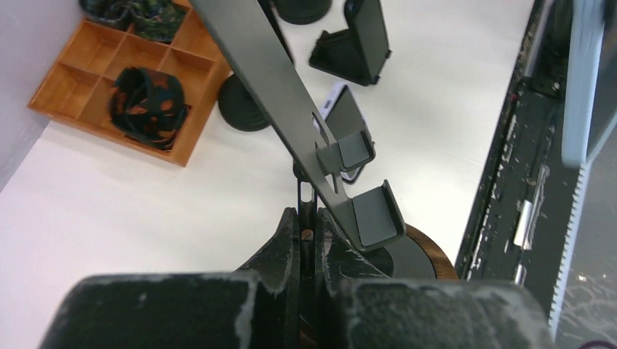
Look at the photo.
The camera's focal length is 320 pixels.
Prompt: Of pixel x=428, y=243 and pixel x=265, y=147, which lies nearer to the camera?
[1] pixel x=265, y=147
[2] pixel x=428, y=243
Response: 2

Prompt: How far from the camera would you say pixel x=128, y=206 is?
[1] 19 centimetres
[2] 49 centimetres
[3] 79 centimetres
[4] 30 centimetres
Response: 2

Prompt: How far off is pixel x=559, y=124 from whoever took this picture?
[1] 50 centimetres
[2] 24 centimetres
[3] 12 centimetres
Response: 1

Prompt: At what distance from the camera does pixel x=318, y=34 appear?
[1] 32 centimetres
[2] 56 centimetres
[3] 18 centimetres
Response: 2

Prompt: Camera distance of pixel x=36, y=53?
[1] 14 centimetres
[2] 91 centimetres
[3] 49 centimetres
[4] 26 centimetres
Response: 3

